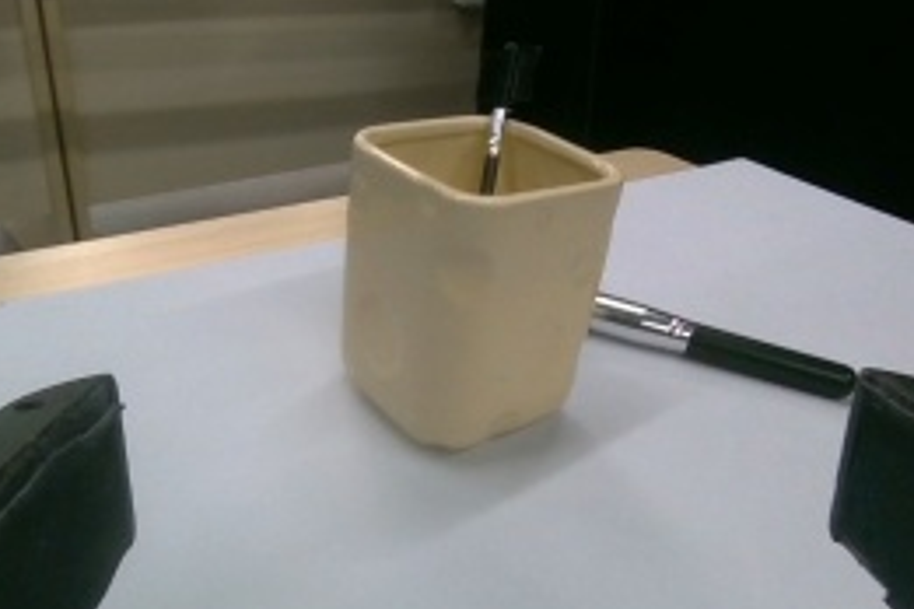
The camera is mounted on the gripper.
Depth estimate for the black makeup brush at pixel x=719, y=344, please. Approx. 36.7cm.
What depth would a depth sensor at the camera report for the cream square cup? Approx. 25.1cm.
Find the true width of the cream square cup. Approx. 9.6cm.
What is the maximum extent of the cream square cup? Approx. 14.1cm.
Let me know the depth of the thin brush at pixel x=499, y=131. Approx. 30.9cm.
